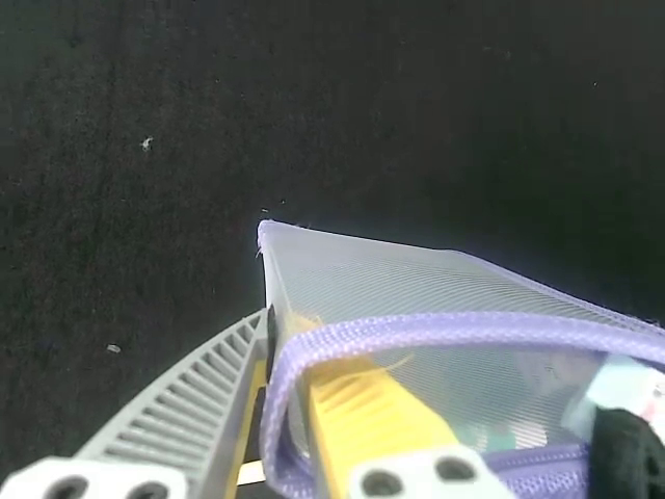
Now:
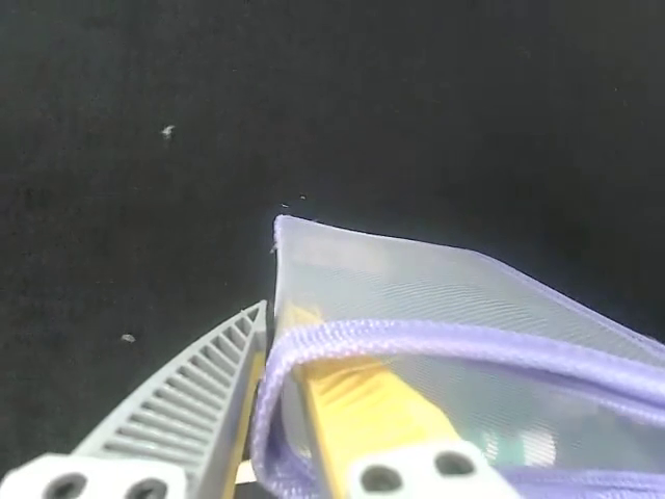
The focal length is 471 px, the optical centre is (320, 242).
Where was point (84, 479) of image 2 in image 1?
on the gripper
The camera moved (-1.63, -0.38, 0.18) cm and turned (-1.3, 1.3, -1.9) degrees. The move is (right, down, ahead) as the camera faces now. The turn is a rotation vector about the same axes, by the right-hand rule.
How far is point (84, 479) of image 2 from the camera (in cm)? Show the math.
Same point in image 1: it moves with the camera, so can't triangulate
Depth by eye ≈ 7.0 cm
